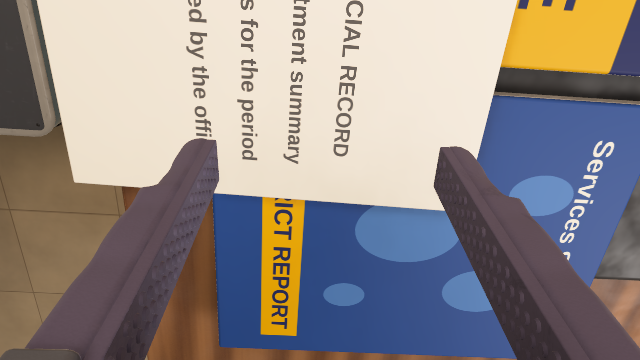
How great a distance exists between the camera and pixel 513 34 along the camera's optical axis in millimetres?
291

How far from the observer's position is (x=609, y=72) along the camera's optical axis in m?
0.304

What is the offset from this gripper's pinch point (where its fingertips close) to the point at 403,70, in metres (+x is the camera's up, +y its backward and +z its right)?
(0.066, -0.130, 0.052)

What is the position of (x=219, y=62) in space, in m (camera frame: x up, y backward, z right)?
(0.078, -0.299, -0.067)

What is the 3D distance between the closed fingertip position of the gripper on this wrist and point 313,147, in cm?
15.8

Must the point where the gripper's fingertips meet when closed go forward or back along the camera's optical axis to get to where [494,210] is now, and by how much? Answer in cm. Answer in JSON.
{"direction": "back", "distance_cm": 4.4}

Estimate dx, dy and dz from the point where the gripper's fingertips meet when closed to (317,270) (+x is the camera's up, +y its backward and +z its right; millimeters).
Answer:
(-83, -217, -5)

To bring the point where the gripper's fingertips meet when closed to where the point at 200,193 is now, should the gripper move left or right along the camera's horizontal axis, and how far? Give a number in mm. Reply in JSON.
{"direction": "left", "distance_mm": 40}

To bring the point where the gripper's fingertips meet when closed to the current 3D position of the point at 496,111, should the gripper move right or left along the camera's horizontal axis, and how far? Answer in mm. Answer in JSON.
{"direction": "right", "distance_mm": 123}

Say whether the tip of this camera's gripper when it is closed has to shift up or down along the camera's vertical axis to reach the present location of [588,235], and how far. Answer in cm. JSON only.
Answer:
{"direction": "down", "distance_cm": 5.2}

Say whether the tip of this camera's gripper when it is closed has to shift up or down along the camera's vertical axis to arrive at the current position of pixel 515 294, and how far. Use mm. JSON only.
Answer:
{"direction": "down", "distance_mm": 32}

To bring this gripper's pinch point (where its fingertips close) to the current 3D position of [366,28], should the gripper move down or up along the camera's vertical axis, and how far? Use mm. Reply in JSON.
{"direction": "up", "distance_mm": 90}

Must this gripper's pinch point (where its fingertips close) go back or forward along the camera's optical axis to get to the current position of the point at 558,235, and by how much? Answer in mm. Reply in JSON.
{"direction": "forward", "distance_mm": 203}

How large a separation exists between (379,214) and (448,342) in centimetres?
16.1

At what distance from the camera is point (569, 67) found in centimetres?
30.1

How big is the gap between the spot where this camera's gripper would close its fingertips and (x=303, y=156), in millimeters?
162

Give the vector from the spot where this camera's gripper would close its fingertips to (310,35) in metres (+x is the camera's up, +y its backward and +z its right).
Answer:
(0.087, -0.121, -0.009)

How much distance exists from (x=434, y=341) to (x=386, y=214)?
152 millimetres

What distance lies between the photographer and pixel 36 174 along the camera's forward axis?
47.61 inches

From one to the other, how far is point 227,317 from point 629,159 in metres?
0.353
